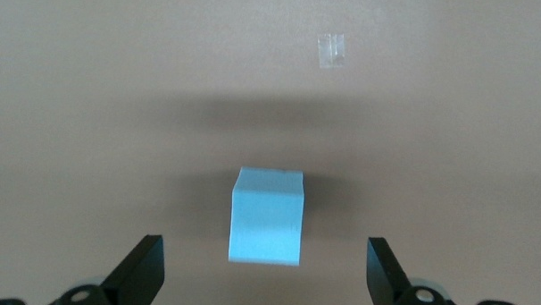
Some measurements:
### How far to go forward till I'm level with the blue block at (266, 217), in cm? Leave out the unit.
10.7

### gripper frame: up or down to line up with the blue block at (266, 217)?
down

